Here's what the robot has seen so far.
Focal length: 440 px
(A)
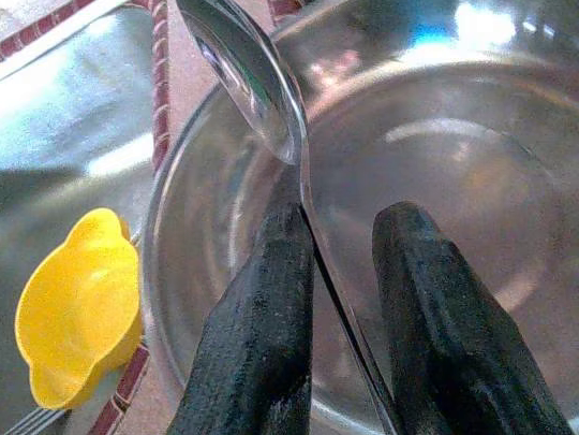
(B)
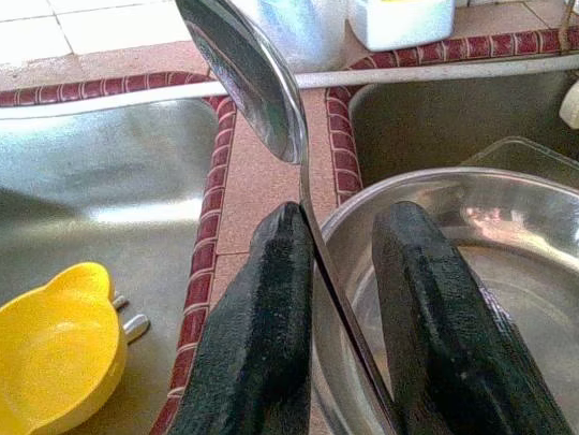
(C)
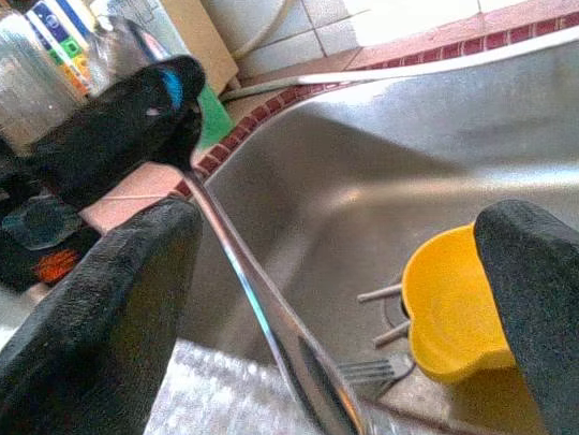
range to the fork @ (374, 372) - 35.2 centimetres
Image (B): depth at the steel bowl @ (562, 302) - 17.9 centimetres
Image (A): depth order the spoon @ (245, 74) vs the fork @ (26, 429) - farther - the fork
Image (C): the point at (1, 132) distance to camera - 13.8 centimetres
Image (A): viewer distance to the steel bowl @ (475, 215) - 15.1 centimetres
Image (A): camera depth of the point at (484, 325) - 6.2 centimetres
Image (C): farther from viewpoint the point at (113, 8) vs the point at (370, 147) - the point at (370, 147)
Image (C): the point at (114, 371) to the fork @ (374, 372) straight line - 32.2 centimetres
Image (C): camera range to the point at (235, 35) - 57.0 centimetres
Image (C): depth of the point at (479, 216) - 9.6 centimetres
